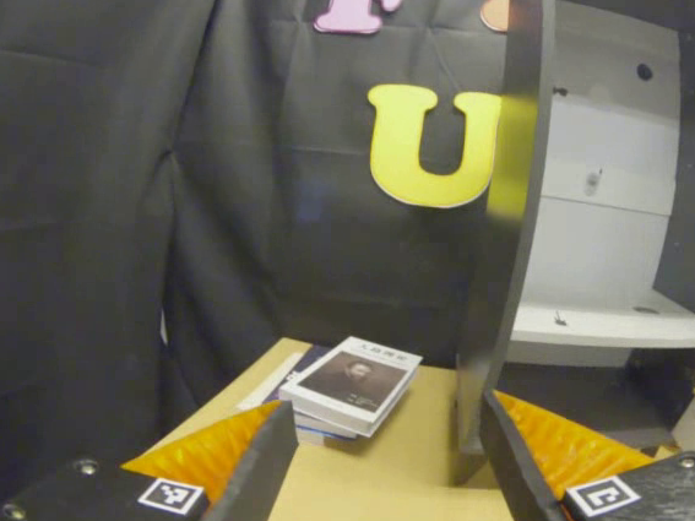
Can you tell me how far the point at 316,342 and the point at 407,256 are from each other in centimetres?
37.6

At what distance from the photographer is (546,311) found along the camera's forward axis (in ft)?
1.653

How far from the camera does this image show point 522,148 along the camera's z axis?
0.429 metres

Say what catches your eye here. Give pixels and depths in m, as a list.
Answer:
- cabinet [623,175]: 0.603 m
- white shelf [617,326]: 0.448 m

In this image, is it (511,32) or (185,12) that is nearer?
(511,32)

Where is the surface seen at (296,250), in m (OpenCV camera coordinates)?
(-0.135, -0.027, 1.020)

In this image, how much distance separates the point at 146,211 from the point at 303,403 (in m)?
0.647

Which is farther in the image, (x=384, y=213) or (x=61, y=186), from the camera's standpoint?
(x=384, y=213)

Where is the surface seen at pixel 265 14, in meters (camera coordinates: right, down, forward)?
(-0.262, -0.790, 0.903)

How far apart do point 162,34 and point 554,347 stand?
4.218ft

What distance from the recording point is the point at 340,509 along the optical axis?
0.496 m

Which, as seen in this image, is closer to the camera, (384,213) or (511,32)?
(511,32)

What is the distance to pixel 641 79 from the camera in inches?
21.22

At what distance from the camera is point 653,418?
1.584ft

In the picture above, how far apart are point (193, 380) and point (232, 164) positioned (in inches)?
28.86

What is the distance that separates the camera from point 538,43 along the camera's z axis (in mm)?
355

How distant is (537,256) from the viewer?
69.1 cm

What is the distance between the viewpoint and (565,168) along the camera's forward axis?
63.8cm
